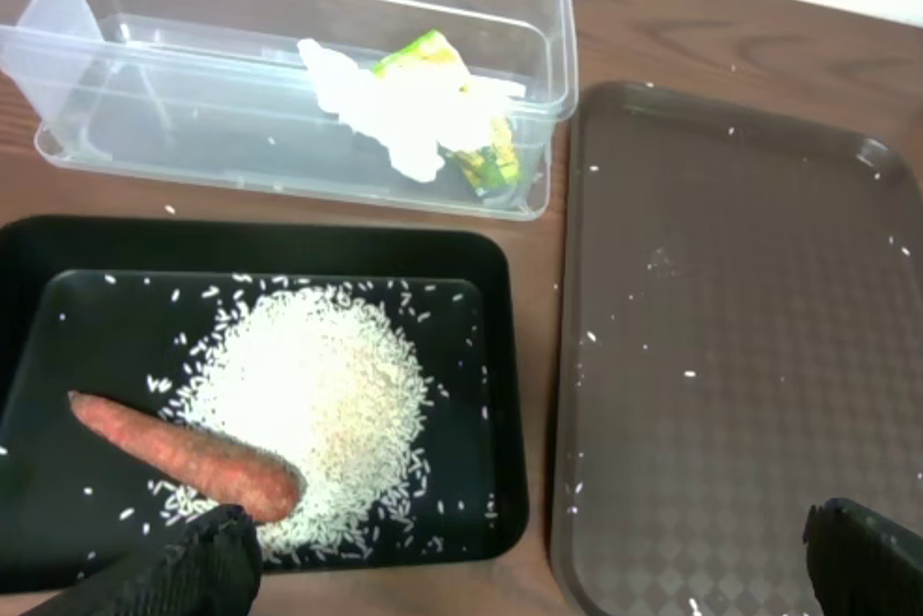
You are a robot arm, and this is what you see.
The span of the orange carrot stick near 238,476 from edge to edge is 2.3 cm.
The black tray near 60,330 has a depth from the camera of 33.2 cm.
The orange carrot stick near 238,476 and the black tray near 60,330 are 14.4 cm apart.
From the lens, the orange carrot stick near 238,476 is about 28.9 cm away.
